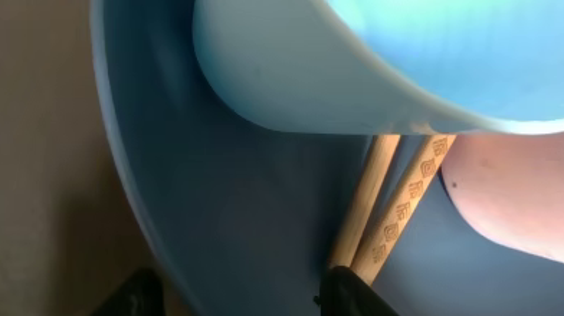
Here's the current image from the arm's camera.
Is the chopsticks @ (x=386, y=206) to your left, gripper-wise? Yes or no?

No

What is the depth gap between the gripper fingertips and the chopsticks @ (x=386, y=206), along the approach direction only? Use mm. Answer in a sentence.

Only counting the approach direction, the chopsticks @ (x=386, y=206) is forward of the fingertip plane by 39 mm.

